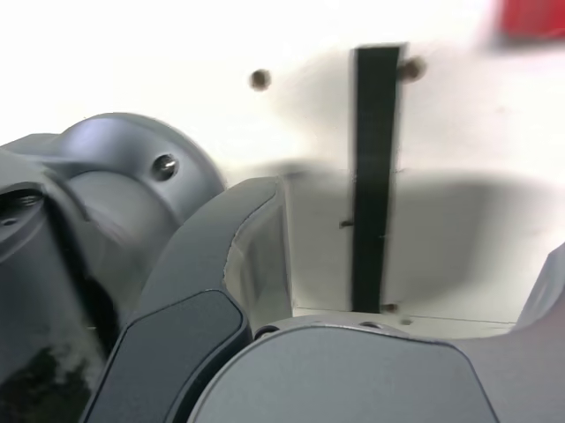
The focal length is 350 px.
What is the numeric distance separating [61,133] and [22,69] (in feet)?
0.115

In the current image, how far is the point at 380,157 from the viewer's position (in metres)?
0.162

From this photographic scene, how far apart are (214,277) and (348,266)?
13.3cm

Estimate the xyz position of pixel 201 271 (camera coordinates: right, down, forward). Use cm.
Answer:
(-1.8, 1.4, 7.9)

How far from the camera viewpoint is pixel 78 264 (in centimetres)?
11.3

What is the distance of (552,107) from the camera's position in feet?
0.457

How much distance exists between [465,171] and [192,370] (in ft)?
0.488

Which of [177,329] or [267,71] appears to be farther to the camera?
[267,71]

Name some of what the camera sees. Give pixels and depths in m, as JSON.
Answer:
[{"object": "red cube", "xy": [531, 20], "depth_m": 0.126}]

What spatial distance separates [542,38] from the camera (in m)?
0.128

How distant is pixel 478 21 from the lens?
0.129 meters

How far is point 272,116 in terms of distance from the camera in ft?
0.528

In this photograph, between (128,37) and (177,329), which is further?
(128,37)

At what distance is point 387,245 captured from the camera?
186 mm

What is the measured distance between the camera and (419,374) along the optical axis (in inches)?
2.04

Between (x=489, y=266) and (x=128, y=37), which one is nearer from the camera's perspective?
(x=128, y=37)

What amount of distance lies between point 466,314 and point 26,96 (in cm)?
27.0

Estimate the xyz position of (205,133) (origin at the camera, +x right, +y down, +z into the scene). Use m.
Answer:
(-0.037, -0.039, 0.171)
